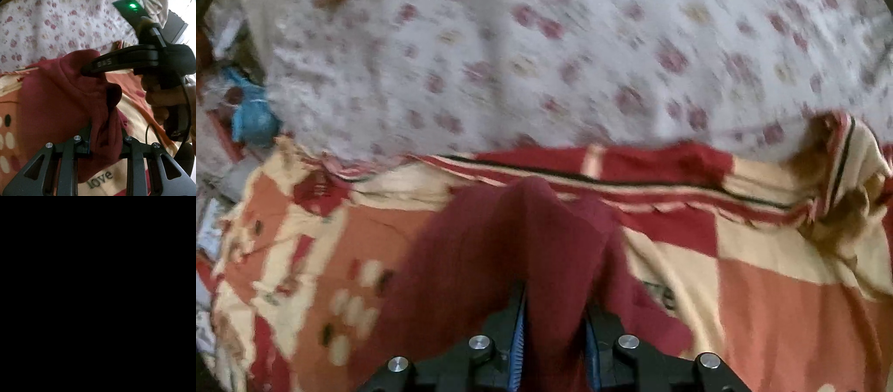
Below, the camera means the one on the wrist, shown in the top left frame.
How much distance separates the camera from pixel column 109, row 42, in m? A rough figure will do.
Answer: about 0.36 meters
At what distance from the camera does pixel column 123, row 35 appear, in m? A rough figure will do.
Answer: about 0.39 meters
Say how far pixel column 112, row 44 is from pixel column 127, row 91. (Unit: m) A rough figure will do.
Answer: about 0.24 meters
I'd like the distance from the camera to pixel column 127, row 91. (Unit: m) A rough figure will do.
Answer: about 0.29 meters
